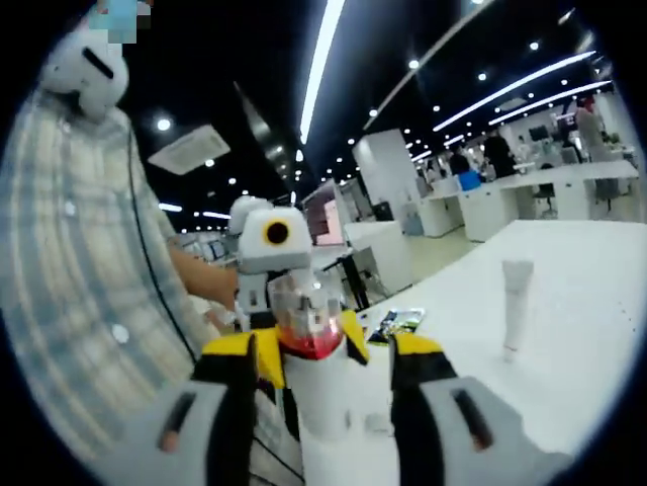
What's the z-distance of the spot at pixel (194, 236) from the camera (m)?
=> Roughly 5.21 m.
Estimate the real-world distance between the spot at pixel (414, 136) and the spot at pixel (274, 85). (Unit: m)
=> Roughly 4.29 m.
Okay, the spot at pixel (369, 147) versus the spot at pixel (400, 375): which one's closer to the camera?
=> The spot at pixel (400, 375).
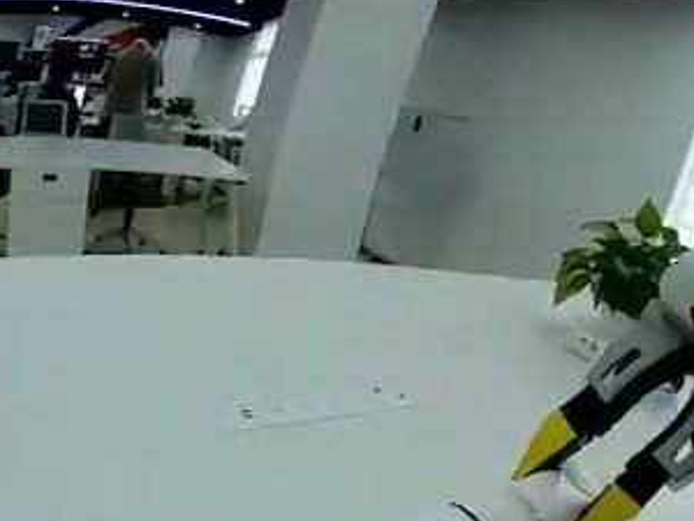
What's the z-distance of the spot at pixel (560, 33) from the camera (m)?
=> Roughly 2.72 m.
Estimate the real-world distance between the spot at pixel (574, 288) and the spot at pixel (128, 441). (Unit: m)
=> Roughly 1.00 m.
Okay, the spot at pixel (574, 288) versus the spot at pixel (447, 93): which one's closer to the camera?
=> The spot at pixel (574, 288).
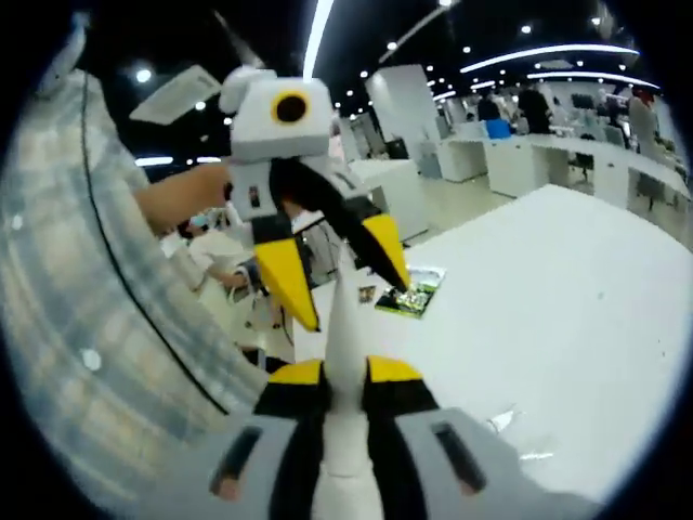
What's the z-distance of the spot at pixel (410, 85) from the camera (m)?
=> Roughly 3.53 m.
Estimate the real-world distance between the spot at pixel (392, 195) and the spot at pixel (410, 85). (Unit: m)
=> Roughly 3.50 m.
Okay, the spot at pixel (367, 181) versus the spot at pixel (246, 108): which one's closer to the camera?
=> The spot at pixel (246, 108).
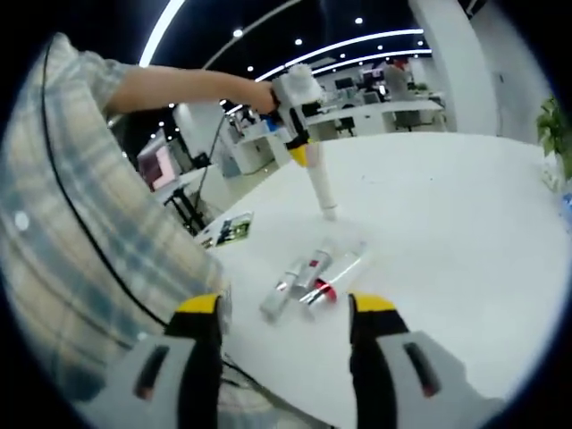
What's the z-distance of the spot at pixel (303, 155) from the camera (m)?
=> Roughly 0.36 m.
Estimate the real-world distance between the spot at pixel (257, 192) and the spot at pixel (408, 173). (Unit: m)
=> Roughly 0.58 m.
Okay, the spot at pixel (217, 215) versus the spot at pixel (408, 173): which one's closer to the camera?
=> The spot at pixel (408, 173).
